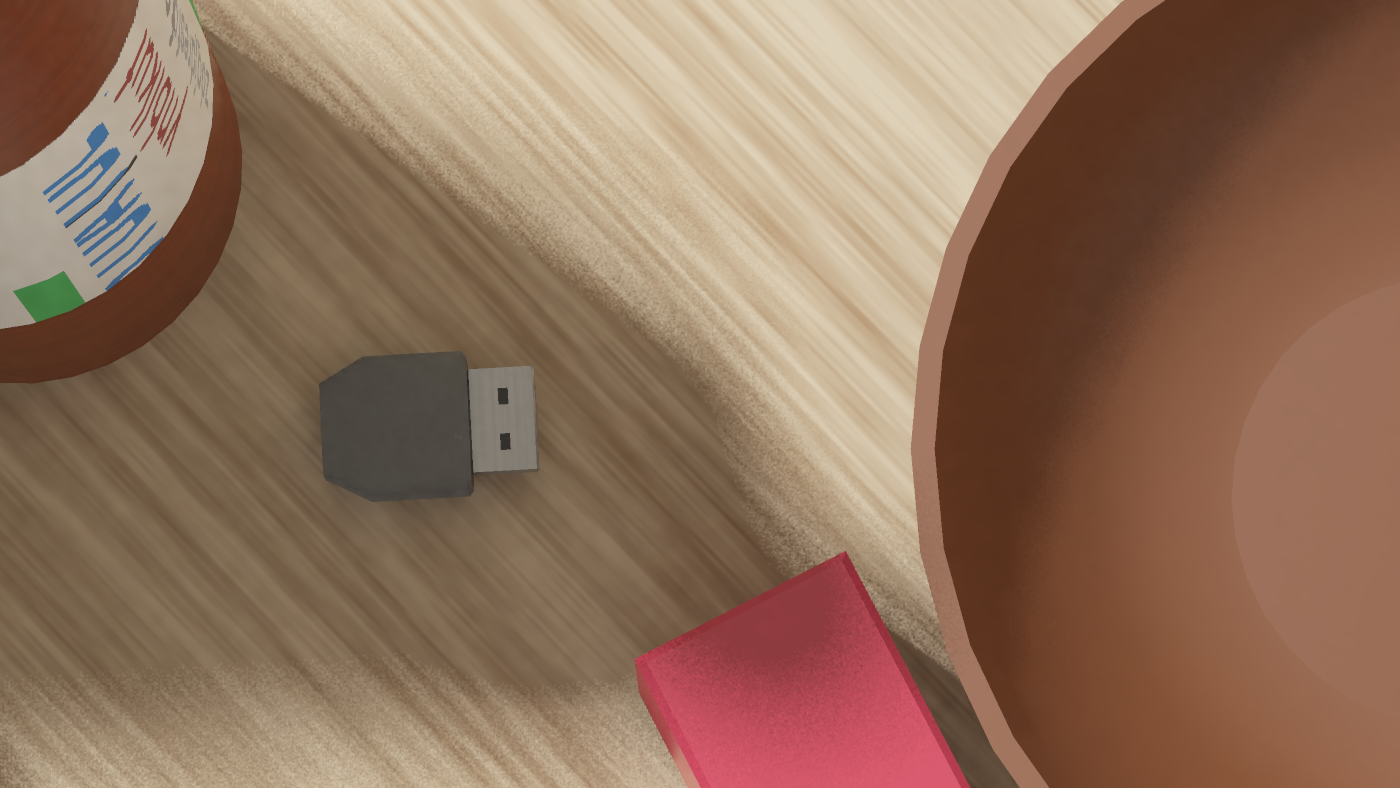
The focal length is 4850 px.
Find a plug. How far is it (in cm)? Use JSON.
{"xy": [425, 425], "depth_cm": 64.7}
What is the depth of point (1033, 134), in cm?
61.5
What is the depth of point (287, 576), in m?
0.65
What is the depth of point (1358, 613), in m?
0.65
